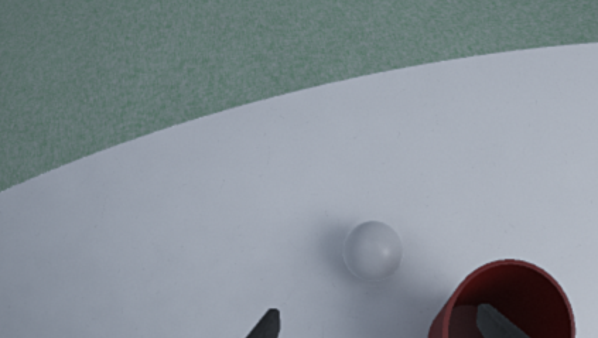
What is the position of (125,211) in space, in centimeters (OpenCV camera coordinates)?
(-15.0, 3.3, 31.8)

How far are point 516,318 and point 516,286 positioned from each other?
0.034m

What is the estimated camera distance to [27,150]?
1372 mm

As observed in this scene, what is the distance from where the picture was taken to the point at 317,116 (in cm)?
34.6

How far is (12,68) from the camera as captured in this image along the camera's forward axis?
1.618 m

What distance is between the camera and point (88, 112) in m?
1.420

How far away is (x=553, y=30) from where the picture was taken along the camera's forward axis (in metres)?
1.500

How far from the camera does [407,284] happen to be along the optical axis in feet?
0.902

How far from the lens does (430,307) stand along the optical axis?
26.6cm

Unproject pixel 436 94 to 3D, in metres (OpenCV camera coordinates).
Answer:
(0.127, -0.072, 0.352)

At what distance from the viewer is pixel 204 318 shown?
0.274 m
